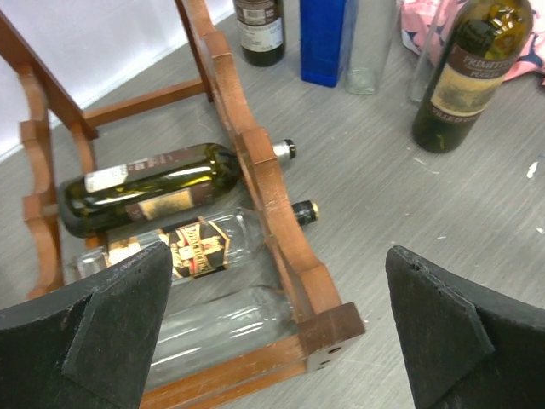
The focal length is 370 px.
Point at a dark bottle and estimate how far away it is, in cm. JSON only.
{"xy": [257, 17], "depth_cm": 51.7}
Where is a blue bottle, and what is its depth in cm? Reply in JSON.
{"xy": [340, 20], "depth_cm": 47.4}
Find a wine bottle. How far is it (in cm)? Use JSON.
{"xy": [487, 38], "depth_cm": 34.9}
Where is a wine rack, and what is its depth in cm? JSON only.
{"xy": [305, 353], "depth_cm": 16.9}
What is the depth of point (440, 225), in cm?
46.7
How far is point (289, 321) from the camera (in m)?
0.388
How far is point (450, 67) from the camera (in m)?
0.396
